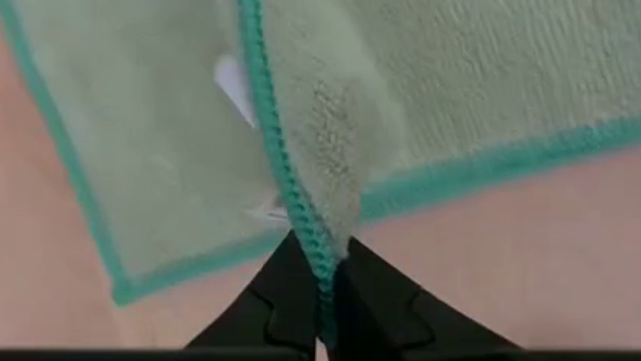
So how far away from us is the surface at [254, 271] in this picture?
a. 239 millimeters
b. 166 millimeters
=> b
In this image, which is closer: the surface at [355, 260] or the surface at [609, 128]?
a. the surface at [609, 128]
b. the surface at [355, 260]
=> b
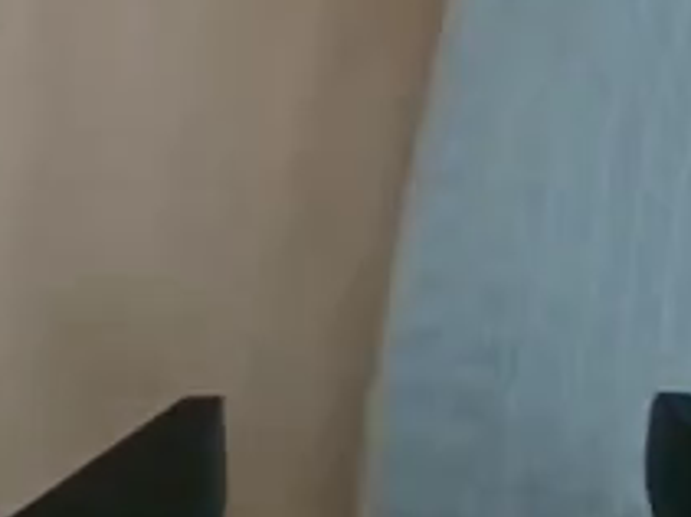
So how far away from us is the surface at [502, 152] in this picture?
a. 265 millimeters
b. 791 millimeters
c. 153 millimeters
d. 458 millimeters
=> c
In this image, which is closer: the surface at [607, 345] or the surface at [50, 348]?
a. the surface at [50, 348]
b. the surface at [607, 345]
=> a
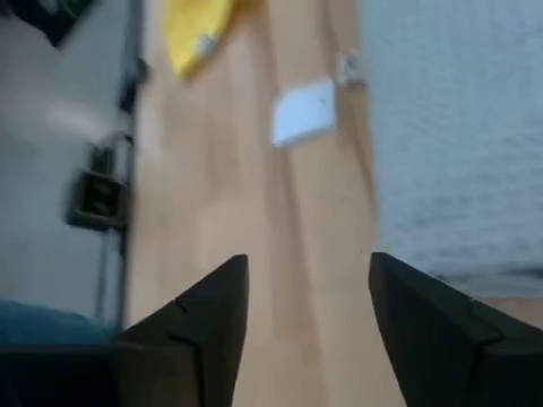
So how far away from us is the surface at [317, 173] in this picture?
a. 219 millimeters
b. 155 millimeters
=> a
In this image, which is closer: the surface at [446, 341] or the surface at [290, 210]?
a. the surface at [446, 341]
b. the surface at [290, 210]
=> a
